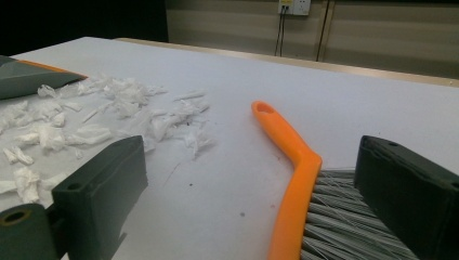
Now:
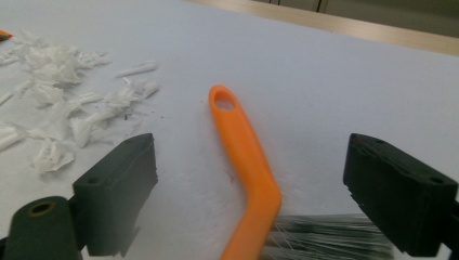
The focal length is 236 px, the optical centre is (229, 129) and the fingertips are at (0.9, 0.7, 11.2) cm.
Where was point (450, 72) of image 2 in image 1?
[434, 93]
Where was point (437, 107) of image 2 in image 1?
[429, 115]
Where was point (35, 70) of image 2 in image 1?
[120, 92]
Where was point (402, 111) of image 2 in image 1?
[400, 117]
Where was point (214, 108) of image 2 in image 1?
[258, 113]
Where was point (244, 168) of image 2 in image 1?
[288, 147]
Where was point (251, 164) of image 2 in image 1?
[294, 144]
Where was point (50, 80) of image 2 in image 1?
[130, 99]
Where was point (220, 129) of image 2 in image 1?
[265, 125]
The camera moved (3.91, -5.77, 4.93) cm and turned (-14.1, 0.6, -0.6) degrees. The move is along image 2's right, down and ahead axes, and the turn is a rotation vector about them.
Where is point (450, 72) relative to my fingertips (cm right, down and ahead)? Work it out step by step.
Match in image 1: (434, 93)
Lens distortion: small
Corrected for the turn = (434, 93) rotated by (14.1, -0.6, 0.6) degrees = (445, 33)
Disparity in y = 33 - 72 = -39 px
Pixels from centre = 33 - 129 = -96 px
Depth = (focal length * move down - pixels from centre * move ahead) / disparity = (236 * (-5.77) - (-96) * 4.93) / (-39) = (-1361.72 - (-473.28)) / (-39) = -888.44 / (-39) = 22.8 cm
Right of the camera: about 21.6 cm
Down from the camera: about -5.6 cm
From the fingertips = (right, down, depth) - fingertips = (21.6, -5.6, 22.8) - (0.9, 0.7, 11.2) = (20.7, -6.3, 11.6) cm
Between the fingers? no
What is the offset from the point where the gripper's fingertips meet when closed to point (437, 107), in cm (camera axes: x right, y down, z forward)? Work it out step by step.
Match in image 1: (429, 115)
Lens distortion: small
Corrected for the turn = (429, 115) rotated by (14.1, -0.6, 0.6) degrees = (434, 57)
Disparity in y = 57 - 107 = -50 px
Pixels from centre = 57 - 129 = -72 px
Depth = (focal length * move down - pixels from centre * move ahead) / disparity = (236 * (-5.77) - (-72) * 4.93) / (-50) = (-1361.72 - (-354.96)) / (-50) = -1006.76 / (-50) = 20.1 cm
Right of the camera: about 18.0 cm
Down from the camera: about -1.9 cm
From the fingertips = (right, down, depth) - fingertips = (18.0, -1.9, 20.1) - (0.9, 0.7, 11.2) = (17.1, -2.6, 8.9) cm
Between the fingers? no
